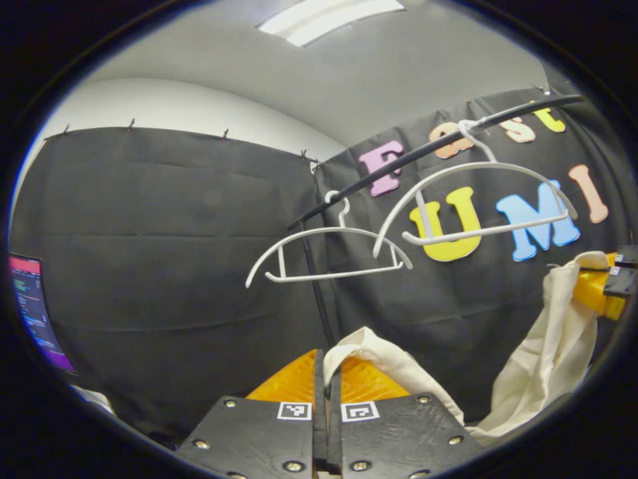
In terms of distance to the camera, between point (357, 138) and point (331, 165) the larger belongs to point (357, 138).
The estimated distance from point (243, 152) to point (237, 338) is 115.7cm.
Between point (213, 202) and point (237, 338), the one that lies farther from the camera is point (213, 202).
Along the camera's viewing axis, point (434, 135) is 90.6cm out.
The camera is separated from point (443, 355) by 68.3cm.
Point (331, 165) and point (213, 202) sit about 86.3cm from each other.
Along the camera's viewing axis, point (243, 152) is 115.7cm out.
